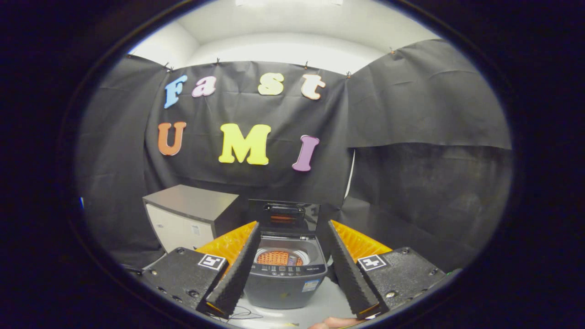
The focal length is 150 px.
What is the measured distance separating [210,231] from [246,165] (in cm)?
66.2

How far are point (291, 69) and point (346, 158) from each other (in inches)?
37.60

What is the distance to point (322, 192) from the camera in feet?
3.453

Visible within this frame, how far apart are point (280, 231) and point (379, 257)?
676mm

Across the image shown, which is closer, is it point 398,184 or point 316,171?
point 398,184

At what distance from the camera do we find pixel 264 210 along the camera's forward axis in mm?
648

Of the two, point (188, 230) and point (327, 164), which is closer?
point (188, 230)

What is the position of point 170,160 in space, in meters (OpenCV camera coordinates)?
(-0.995, -0.055, 0.836)

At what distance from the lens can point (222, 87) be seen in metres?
0.861

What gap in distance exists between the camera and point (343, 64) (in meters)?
1.024

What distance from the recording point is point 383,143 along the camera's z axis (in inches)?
26.88

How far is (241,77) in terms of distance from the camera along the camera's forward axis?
0.889 metres

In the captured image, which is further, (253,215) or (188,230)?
(253,215)

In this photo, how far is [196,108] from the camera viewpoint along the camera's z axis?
2.754 ft

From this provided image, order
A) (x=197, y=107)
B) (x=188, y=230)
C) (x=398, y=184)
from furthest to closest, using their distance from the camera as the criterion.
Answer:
(x=197, y=107)
(x=398, y=184)
(x=188, y=230)

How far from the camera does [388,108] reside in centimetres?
62.6

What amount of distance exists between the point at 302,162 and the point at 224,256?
3.195 ft

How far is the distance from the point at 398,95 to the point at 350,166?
26.19 inches

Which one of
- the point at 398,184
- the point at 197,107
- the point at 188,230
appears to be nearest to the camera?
the point at 188,230

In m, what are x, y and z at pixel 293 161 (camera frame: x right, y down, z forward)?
(-0.022, -0.038, 1.031)

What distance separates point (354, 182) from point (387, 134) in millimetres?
483

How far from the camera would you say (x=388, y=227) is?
2.088ft

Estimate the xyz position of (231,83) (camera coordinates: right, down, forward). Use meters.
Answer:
(-0.502, -0.737, 0.881)
